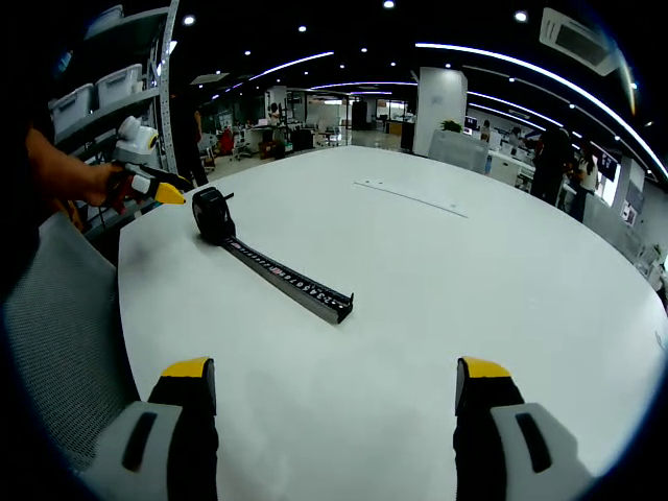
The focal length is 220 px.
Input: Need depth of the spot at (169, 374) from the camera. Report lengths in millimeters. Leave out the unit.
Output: 73
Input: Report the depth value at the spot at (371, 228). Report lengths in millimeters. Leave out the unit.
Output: 358
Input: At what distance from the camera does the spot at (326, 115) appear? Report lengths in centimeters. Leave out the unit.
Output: 505.4
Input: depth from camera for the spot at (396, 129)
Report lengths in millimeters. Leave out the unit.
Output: 5215
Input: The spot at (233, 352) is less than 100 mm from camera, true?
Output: no
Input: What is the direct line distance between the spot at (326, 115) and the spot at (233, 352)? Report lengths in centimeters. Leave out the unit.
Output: 628.1
